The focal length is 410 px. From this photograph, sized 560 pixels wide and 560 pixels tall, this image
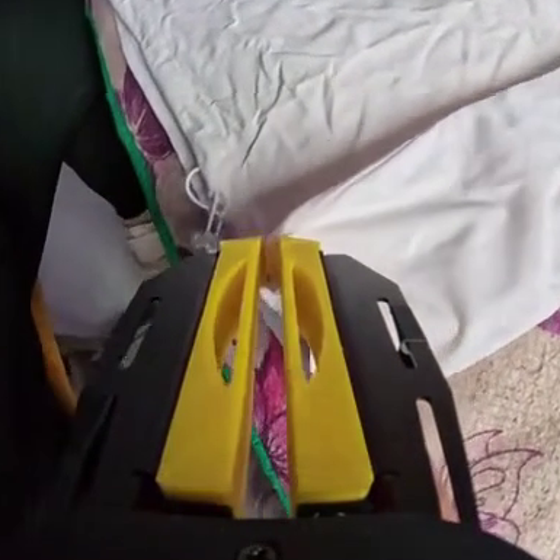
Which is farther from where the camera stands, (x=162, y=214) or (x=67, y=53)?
(x=67, y=53)

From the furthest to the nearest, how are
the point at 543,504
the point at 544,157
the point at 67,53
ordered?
the point at 67,53, the point at 544,157, the point at 543,504

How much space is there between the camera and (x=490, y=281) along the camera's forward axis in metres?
0.18

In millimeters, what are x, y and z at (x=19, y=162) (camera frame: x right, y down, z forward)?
(-251, -110, 335)

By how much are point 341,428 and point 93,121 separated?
44.6cm

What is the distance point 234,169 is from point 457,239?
4.96 inches

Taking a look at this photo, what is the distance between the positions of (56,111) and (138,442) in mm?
403

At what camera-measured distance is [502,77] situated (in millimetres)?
196

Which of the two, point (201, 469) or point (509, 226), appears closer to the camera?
point (201, 469)

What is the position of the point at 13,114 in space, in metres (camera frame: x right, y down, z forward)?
(-0.253, -0.153, 0.317)

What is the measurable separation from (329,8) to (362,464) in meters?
0.26

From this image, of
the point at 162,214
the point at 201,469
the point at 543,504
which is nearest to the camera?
the point at 201,469

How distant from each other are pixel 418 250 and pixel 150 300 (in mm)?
136

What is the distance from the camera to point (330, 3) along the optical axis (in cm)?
22.5

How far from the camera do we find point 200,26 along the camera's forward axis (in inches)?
9.72

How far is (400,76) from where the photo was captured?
206mm

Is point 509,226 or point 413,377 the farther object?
point 509,226

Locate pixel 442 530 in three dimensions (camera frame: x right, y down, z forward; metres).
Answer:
(0.023, 0.036, 0.050)

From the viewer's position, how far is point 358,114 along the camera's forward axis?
207 millimetres

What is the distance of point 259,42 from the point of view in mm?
230

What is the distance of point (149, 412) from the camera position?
7.1 centimetres

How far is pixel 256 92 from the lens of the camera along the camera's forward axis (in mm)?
227
